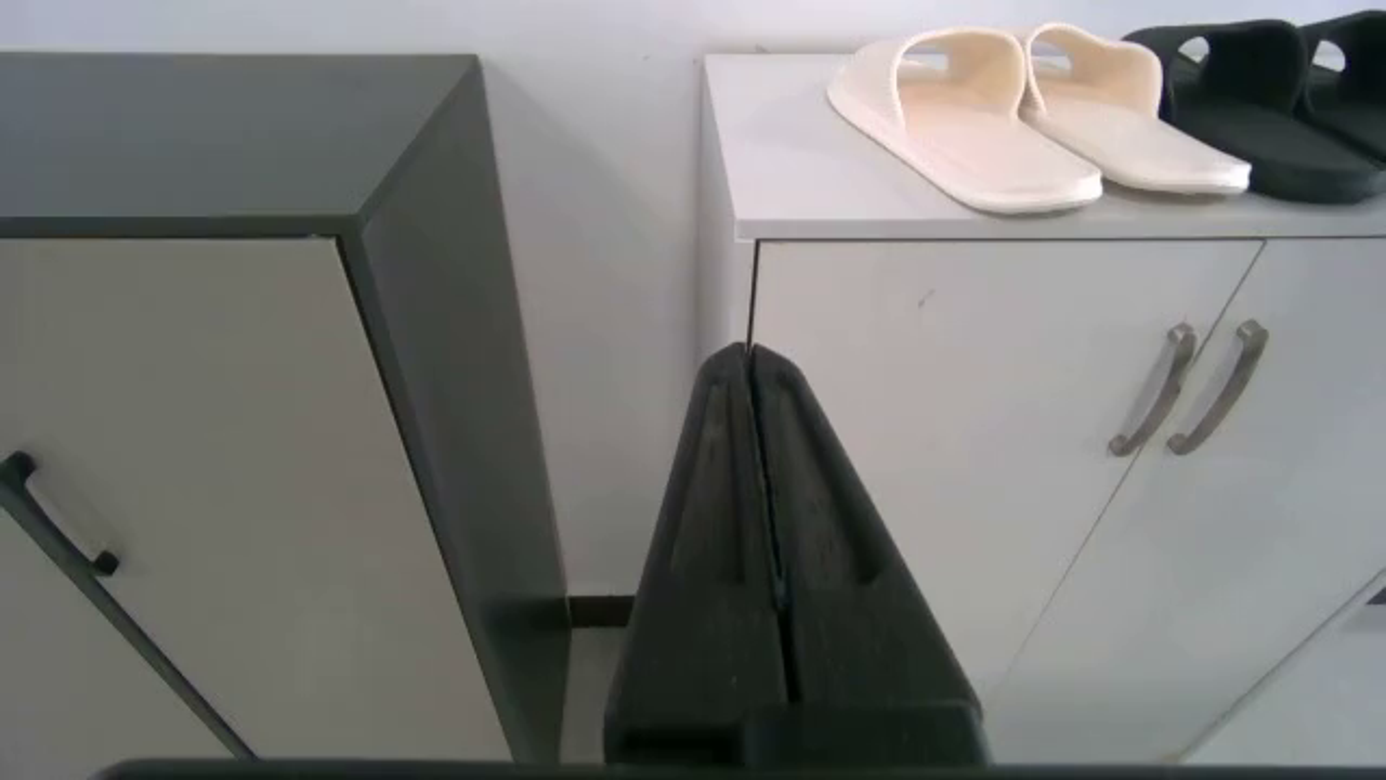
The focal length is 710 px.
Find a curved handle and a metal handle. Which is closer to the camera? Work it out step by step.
Curved handle: pixel (1122, 445), depth ≈ 30.7 cm
Metal handle: pixel (1252, 334), depth ≈ 27.4 cm
Compare the depths: 27.4 < 30.7
Closer to the camera: metal handle
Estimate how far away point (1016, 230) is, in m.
0.246
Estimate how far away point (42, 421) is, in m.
0.266
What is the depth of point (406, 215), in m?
0.255
